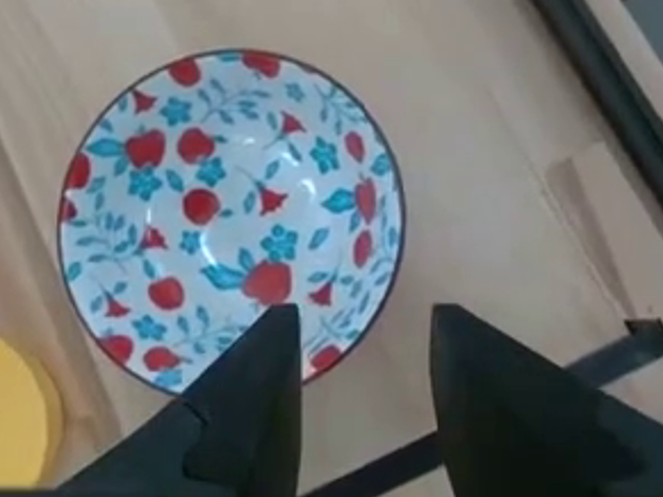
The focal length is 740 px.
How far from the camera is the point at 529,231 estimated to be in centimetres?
29.6

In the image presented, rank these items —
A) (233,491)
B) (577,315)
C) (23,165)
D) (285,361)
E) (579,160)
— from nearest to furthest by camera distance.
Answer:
(233,491)
(285,361)
(577,315)
(23,165)
(579,160)

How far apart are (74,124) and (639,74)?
326mm

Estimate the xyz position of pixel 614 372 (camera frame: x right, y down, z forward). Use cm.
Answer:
(9.4, 4.1, 25.5)

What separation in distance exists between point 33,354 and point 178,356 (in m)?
0.250

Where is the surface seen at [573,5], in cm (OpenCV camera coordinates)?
(14.3, -14.5, 43.8)

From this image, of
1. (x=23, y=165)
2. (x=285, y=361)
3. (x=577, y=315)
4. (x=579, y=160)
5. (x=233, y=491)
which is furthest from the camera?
(x=579, y=160)

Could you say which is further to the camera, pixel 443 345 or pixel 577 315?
pixel 577 315

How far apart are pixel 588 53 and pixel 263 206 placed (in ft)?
0.850

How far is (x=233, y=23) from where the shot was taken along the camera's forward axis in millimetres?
314

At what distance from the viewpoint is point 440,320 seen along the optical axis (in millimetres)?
102

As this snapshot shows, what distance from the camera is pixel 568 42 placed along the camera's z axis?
440 mm

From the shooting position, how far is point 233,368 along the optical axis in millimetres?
83

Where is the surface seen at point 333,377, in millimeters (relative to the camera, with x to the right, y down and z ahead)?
(0, 50, 295)

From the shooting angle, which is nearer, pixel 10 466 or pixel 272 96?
pixel 272 96

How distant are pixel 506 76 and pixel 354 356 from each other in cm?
23.7

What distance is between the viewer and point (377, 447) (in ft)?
0.962

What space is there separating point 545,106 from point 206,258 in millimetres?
262

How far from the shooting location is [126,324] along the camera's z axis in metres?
0.255

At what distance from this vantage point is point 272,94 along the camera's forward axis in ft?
0.853

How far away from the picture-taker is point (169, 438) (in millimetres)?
67

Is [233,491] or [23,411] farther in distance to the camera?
[23,411]

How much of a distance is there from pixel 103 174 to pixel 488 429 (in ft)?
0.697
